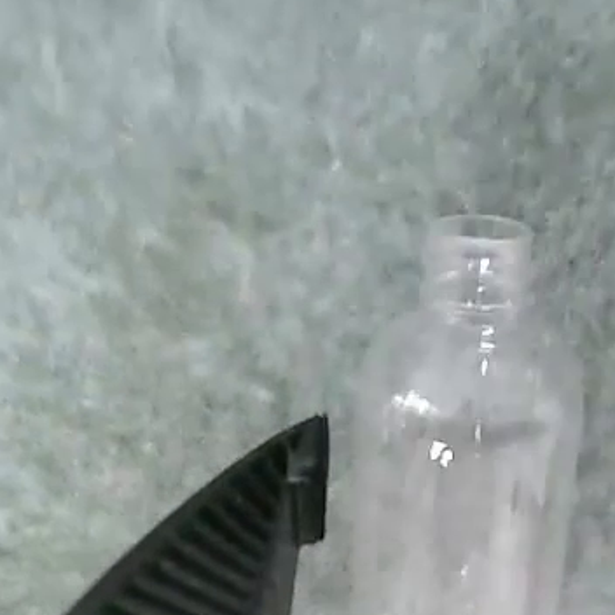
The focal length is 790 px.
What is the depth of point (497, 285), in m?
0.160
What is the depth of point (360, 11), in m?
0.144
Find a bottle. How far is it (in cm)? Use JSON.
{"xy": [469, 406], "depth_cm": 15.2}
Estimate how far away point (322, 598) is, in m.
0.186
